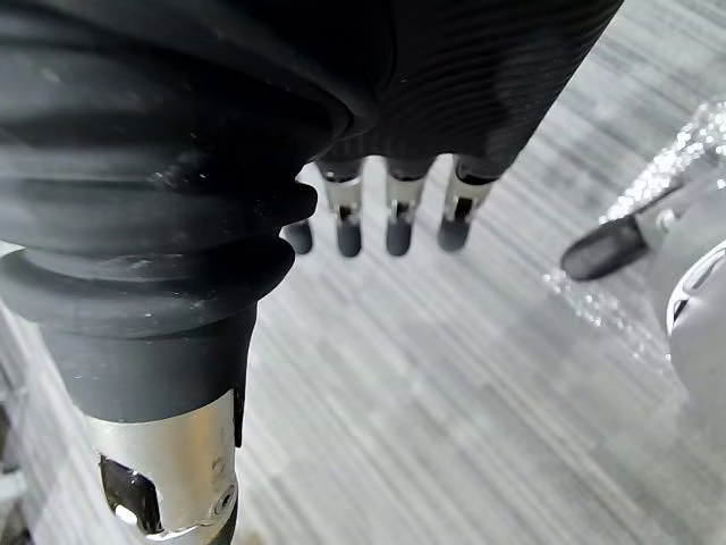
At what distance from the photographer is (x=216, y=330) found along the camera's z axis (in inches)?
2.38

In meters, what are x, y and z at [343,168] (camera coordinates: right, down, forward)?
(-0.004, -0.039, 0.112)

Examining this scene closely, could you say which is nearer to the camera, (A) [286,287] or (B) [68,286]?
(B) [68,286]

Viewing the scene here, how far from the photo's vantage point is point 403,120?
0.251ft

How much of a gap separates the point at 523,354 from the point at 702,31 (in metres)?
0.48

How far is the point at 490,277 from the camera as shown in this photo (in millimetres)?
554

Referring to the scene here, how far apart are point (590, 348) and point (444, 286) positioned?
228mm

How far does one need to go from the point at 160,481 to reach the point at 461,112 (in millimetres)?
100

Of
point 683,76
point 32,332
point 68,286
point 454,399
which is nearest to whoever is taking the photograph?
point 68,286

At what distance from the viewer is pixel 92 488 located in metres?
1.27

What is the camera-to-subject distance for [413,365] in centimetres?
63.4

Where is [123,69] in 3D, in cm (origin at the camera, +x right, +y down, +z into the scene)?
(-2.4, -2.3, 3.5)

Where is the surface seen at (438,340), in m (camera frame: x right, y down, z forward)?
(0.148, 0.092, 0.605)

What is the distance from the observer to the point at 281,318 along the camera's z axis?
2.534 feet

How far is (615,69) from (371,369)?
1.965 feet

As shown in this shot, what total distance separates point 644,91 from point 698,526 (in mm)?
600

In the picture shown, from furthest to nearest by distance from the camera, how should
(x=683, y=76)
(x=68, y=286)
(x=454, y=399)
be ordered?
(x=454, y=399)
(x=683, y=76)
(x=68, y=286)

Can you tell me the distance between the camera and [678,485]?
1.536 feet

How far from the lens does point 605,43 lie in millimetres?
458

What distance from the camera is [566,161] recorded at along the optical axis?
492 mm

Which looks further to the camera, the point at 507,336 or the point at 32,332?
the point at 32,332

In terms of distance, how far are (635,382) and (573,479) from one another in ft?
0.59

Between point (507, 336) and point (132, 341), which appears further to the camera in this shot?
point (507, 336)
